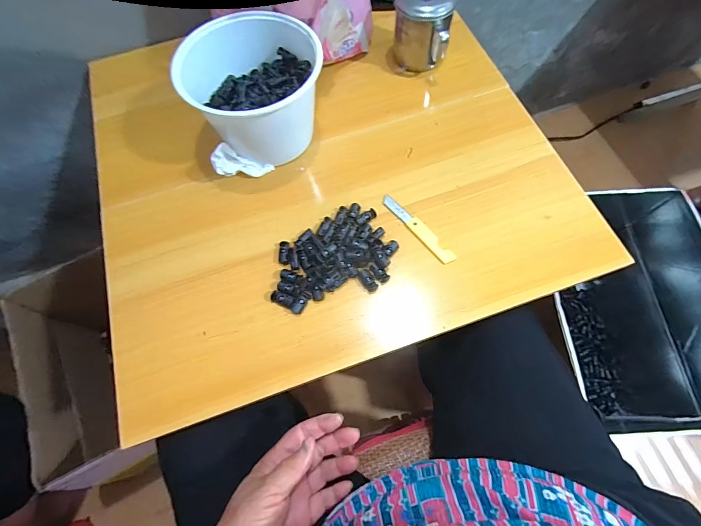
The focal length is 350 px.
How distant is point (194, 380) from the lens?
0.384 m

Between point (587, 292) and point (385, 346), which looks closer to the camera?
point (385, 346)

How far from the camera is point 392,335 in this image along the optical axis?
0.399 m

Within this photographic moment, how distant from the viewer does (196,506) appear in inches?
15.14

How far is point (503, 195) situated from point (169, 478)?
0.511 metres

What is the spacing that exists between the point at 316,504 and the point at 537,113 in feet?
4.021

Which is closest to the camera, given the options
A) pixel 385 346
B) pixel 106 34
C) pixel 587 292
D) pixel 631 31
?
pixel 385 346

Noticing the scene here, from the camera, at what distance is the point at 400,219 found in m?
0.446

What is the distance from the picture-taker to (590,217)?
17.11 inches

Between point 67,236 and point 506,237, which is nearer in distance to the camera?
point 506,237

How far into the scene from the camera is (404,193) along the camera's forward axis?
459 millimetres

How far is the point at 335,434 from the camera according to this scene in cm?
36.4

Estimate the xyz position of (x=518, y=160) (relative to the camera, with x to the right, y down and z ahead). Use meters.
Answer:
(0.220, -0.135, 0.464)

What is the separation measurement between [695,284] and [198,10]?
107.8 centimetres

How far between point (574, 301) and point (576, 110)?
2.026 ft

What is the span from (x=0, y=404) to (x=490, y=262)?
0.786 metres

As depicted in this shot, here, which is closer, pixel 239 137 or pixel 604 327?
pixel 239 137

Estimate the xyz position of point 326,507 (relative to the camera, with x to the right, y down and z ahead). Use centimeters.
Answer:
(-2.4, 23.9, 34.6)

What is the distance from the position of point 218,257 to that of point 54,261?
0.805 metres

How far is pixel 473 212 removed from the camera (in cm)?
44.2

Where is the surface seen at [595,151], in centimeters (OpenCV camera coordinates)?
(73.5, -33.6, 106.4)

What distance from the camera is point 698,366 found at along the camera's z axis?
2.037 feet

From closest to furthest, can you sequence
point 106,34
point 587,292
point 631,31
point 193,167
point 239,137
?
point 239,137
point 193,167
point 106,34
point 587,292
point 631,31
